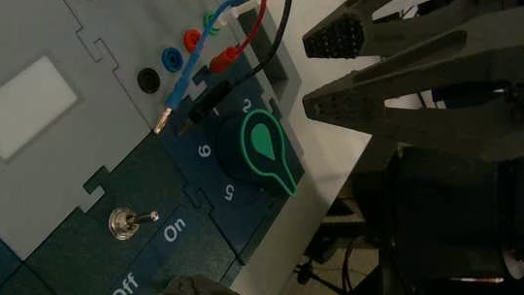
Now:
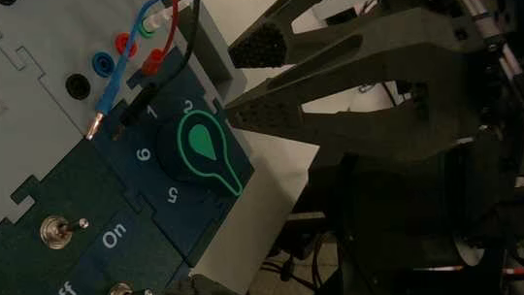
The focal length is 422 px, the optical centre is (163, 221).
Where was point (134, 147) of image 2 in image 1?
[196, 144]
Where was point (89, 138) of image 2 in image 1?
[157, 132]
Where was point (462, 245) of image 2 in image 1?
[509, 257]
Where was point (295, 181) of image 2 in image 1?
[332, 184]
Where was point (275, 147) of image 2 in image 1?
[314, 149]
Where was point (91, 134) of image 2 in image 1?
[159, 128]
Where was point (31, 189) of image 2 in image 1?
[102, 180]
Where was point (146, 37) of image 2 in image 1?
[211, 34]
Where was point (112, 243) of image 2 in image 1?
[172, 236]
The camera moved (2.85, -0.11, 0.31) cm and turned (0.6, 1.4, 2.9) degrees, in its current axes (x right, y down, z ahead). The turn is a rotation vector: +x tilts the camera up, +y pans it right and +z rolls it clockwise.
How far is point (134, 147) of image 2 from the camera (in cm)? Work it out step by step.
Same point in image 1: (196, 144)
Lens distortion: small
Without the rotation = (196, 144) rotated by (-0.6, -1.4, -2.9) degrees = (182, 147)
Parallax in x = 182 - 134 = 48 px
Pixels from centre = 182 - 163 = 19 px
Depth = (focal length * move right - pixels from centre * move ahead) / parallax = (422 * 2.85 - 19 * 0.31) / 48 = (1202.7 - 5.89) / 48 = 1196.81 / 48 = 24.9 cm
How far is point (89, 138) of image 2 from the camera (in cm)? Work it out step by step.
Same point in image 1: (157, 132)
Lens distortion: small
Without the rotation = (157, 132) rotated by (-0.6, -1.4, -2.9) degrees = (142, 137)
Parallax in x = 142 - 89 = 53 px
Pixels from centre = 142 - 163 = -21 px
Depth = (focal length * move right - pixels from centre * move ahead) / parallax = (422 * 2.85 - (-21) * 0.31) / 53 = (1202.7 - (-6.51)) / 53 = 1209.21 / 53 = 22.8 cm
